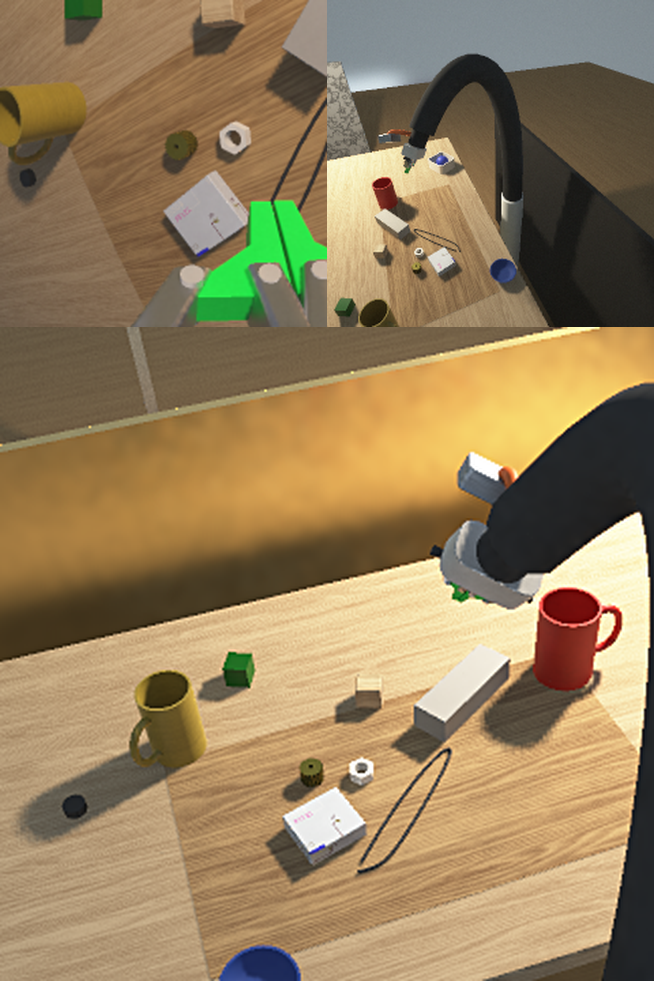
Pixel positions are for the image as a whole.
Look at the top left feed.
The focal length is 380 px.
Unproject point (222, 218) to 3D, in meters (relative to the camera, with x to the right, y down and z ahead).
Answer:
(0.057, 0.054, 0.365)

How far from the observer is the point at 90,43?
43.4cm

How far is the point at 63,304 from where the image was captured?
0.581 metres

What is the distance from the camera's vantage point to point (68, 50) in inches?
17.89

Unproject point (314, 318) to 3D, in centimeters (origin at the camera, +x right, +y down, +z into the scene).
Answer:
(2.6, 2.8, 6.0)

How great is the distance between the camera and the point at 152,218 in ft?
1.436

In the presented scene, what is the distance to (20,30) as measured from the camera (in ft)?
1.636

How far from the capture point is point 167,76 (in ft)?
1.267

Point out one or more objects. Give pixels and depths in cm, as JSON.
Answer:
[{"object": "cube", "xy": [222, 7], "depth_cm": 30.6}, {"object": "box", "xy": [207, 213], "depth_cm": 37.3}, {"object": "gear", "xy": [180, 144], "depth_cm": 37.0}, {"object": "nut", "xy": [228, 142], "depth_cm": 35.8}]

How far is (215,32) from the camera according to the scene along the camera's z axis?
0.347 m

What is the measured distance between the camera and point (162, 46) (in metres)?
0.382
